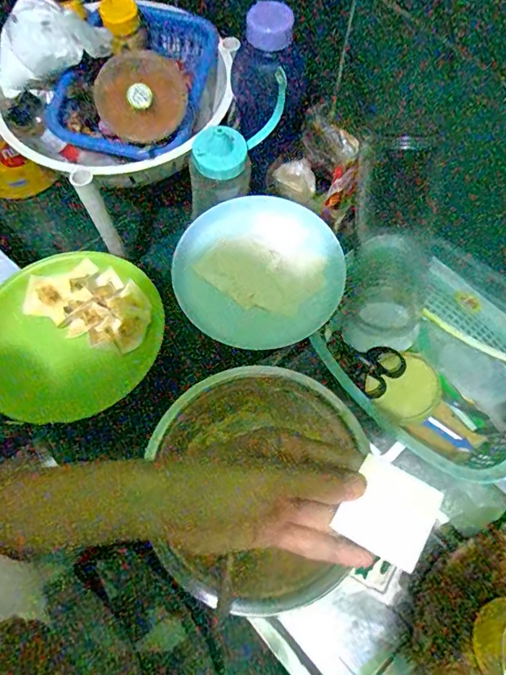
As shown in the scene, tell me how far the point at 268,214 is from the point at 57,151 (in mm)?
267

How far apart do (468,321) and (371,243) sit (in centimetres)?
15.2

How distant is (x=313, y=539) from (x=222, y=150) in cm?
37.9

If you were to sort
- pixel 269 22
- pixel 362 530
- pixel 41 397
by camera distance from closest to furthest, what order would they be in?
1. pixel 362 530
2. pixel 269 22
3. pixel 41 397

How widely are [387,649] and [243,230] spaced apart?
45.8 centimetres

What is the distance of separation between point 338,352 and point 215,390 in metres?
0.16

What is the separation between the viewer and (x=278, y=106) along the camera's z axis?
0.48m

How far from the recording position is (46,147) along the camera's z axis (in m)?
0.56

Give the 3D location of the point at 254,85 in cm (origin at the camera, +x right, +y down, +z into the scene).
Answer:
(0.2, -27.2, 49.9)

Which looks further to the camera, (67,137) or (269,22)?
(67,137)

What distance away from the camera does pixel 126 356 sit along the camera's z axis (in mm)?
525

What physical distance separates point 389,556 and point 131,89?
496mm

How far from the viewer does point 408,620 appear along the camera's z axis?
48.7 centimetres

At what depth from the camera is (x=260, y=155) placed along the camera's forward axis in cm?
52.5

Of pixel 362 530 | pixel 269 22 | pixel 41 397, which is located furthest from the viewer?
pixel 41 397

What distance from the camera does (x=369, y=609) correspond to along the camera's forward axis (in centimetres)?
49.9

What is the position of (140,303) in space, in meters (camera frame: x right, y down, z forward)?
(-0.128, -0.039, 0.544)

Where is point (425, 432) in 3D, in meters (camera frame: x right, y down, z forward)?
(0.193, 0.106, 0.533)

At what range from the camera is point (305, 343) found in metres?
0.50

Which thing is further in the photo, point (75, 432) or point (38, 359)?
point (38, 359)

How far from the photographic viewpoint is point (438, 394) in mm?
522

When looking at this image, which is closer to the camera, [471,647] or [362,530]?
[362,530]
